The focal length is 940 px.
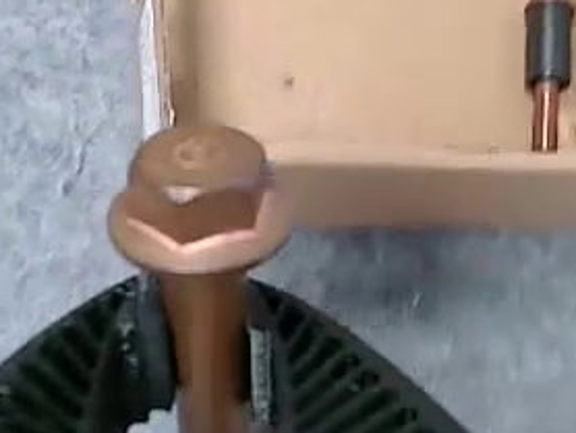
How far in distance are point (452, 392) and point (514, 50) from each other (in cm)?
15.0

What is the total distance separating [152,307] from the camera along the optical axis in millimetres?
120

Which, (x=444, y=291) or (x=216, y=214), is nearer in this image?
(x=216, y=214)

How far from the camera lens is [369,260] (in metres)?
0.346

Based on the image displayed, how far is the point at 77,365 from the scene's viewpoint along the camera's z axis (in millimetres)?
110

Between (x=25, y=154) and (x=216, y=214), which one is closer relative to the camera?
(x=216, y=214)

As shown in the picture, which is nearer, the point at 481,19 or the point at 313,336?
the point at 313,336

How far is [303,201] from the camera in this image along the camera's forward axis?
0.303m

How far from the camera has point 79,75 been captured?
0.338 metres

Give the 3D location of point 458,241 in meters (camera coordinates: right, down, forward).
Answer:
(0.064, 0.009, 0.359)

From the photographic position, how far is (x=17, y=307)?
30.2 centimetres

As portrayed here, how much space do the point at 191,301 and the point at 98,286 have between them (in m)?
0.202

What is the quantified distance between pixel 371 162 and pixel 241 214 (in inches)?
6.62

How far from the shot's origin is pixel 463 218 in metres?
0.334

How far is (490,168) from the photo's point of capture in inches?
11.39

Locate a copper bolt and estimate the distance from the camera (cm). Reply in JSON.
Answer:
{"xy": [193, 264], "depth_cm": 11.2}

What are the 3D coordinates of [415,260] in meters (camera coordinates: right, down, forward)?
(0.047, 0.016, 0.352)

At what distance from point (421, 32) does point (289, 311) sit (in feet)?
0.944
